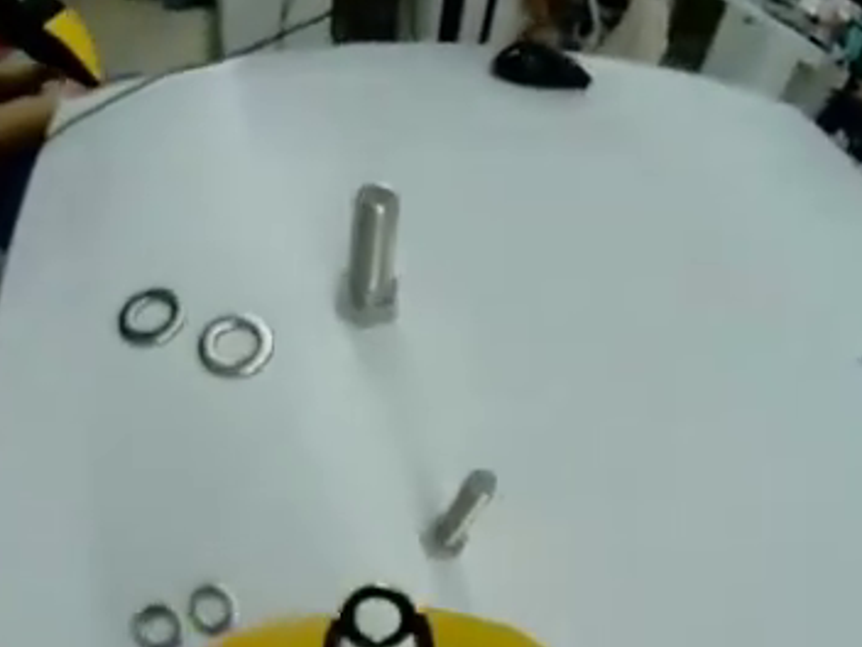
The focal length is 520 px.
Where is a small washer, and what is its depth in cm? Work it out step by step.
Position in the image: (228, 366)
Edges: (199, 345), (273, 345)
Apparent span = 273 - 199 = 74 px
Physical span ≈ 3.6 cm
Depth = focal length * physical span / apparent span = 520 * 3.6 / 74 = 25.3 cm
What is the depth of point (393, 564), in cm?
19.0
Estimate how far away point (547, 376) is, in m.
0.240
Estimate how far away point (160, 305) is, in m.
0.254
